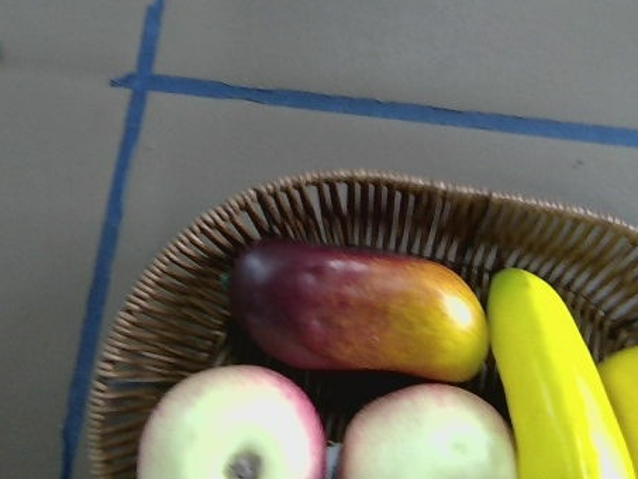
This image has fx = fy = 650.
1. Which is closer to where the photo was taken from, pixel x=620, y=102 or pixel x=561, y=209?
Pixel x=561, y=209
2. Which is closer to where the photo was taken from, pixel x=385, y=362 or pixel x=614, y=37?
Pixel x=385, y=362
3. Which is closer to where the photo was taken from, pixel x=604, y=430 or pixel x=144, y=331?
Pixel x=604, y=430
